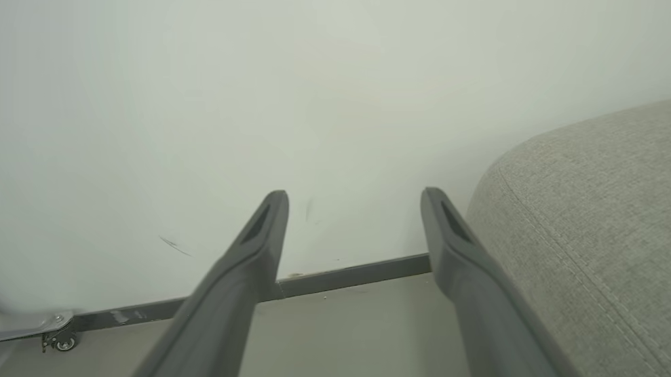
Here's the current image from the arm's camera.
the spot at pixel 91,190 distance from lens (centimeters): 58.0
the spot at pixel 39,173 to the small dark scuff at pixel 174,245 dist (centimeters): 24.8
depth to the small dark scuff at pixel 174,245 (centimeters): 63.1
the spot at pixel 49,235 depth estimate (centimeters): 63.1
viewer distance to the spot at pixel 461,11 (centimeters): 42.7
viewer distance to the spot at pixel 39,173 (centimeters): 57.0
camera-to-spot at pixel 61,36 distance (centimeters): 46.6
further back: the spot at pixel 461,34 or the spot at pixel 208,147: spot at pixel 208,147
